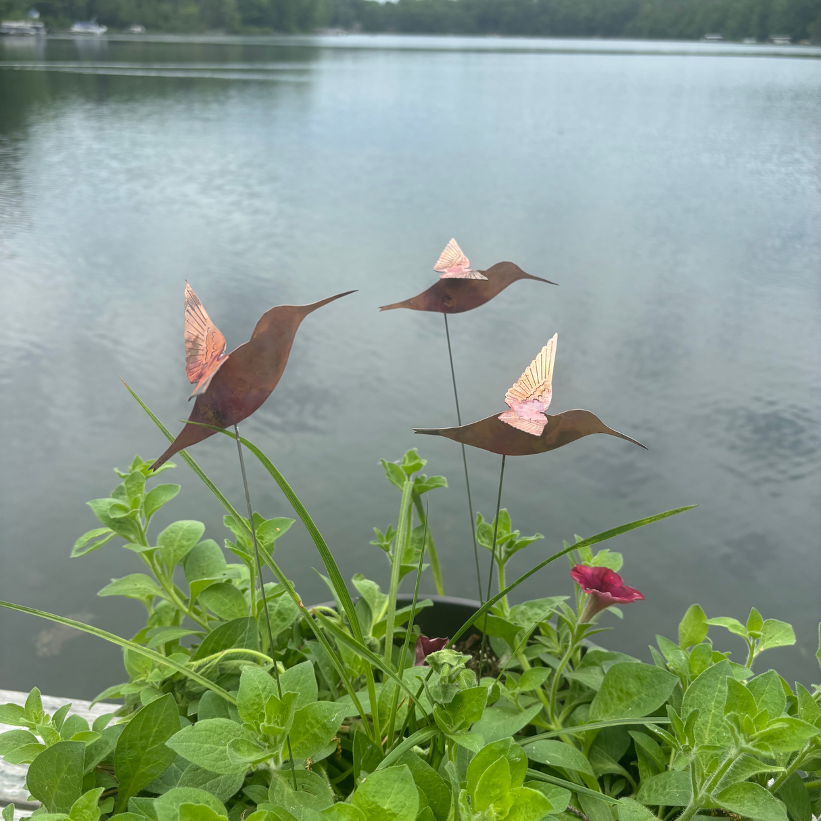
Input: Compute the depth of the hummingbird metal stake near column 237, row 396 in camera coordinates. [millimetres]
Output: The hummingbird metal stake near column 237, row 396 sits 469 millimetres from the camera.
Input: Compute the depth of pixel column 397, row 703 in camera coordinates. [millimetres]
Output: Pixel column 397, row 703 sits 625 millimetres from the camera.
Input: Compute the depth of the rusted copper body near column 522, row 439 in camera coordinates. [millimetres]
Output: The rusted copper body near column 522, row 439 sits 506 millimetres from the camera.
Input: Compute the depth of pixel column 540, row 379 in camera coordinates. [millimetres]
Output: Pixel column 540, row 379 sits 525 millimetres from the camera.
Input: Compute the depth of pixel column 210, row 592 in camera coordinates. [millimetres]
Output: Pixel column 210, row 592 sits 732 millimetres from the camera.
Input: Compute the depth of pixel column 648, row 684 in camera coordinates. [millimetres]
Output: Pixel column 648, row 684 sits 636 millimetres from the camera.
